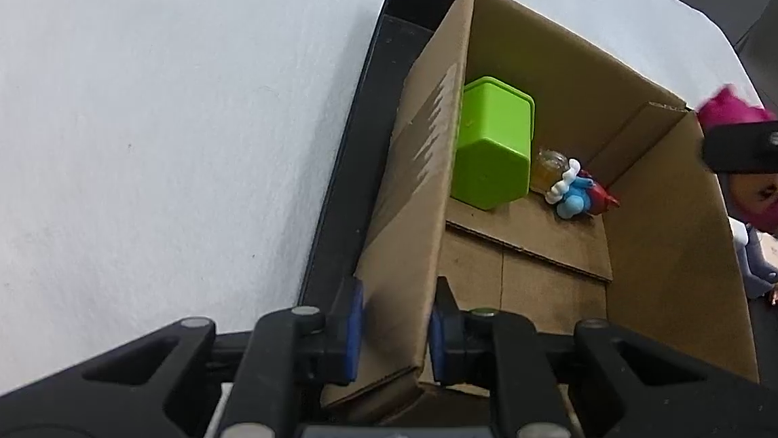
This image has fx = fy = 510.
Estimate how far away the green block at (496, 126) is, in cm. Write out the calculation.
Actual size ≈ 7.0 cm
Edges: (487, 209), (501, 81)
Apparent size = √((501 − 487)² + (209 − 81)²) = 129 px
Depth = focal length × actual size / apparent size = 510 × 7.0 / 129 = 27.7 cm
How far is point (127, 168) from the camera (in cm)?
23.2
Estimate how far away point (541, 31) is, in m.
0.253
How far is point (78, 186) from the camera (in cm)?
21.6
